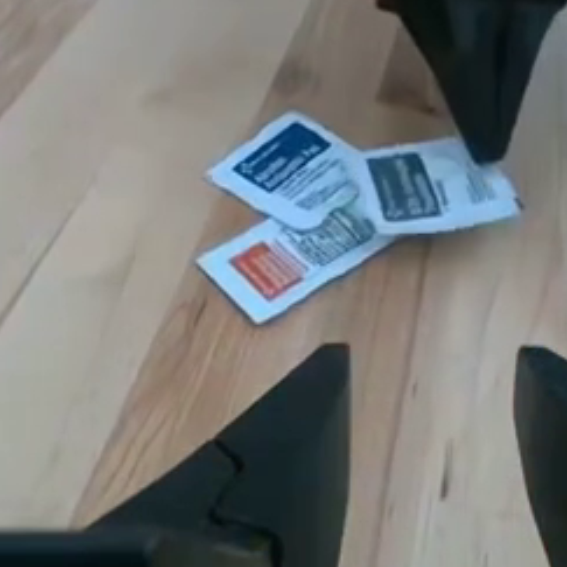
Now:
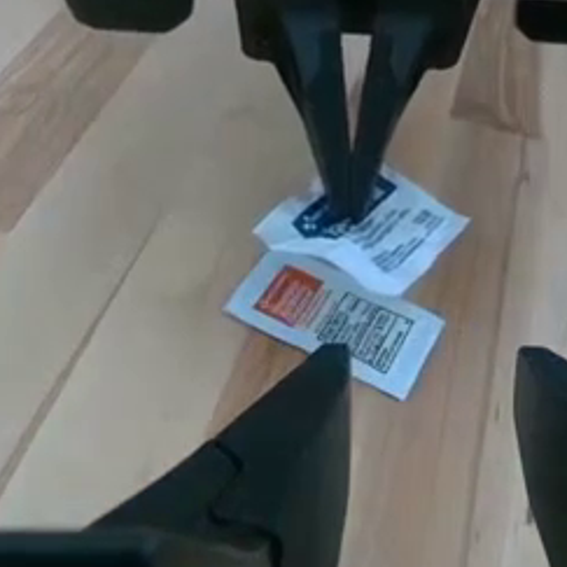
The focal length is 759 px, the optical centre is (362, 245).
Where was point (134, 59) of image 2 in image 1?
[55, 43]
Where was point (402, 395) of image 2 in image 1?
hidden
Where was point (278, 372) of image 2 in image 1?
[196, 353]
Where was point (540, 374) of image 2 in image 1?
on the gripper
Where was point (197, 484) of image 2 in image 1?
on the gripper
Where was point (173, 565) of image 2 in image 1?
on the gripper
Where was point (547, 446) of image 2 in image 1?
on the gripper
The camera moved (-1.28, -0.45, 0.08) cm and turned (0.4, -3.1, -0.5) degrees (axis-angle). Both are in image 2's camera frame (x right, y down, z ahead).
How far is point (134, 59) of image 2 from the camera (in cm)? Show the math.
Match in image 1: (55, 43)
Lens distortion: small
With the camera's turn undone = (55, 43) rotated by (-0.4, 3.1, 0.5) degrees = (104, 50)
Parallax in x = 104 - 134 = -30 px
Pixels from centre = 104 - 362 = -258 px
Depth = (focal length · move right - pixels from centre · move ahead) / parallax = (759 · (-1.28) - (-258) · 0.08) / (-30) = (-971.52 - (-20.64)) / (-30) = -950.88 / (-30) = 31.7 cm
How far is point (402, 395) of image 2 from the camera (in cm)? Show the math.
Match in image 1: hidden, so can't triangulate
Estimated depth ≈ 22.9 cm
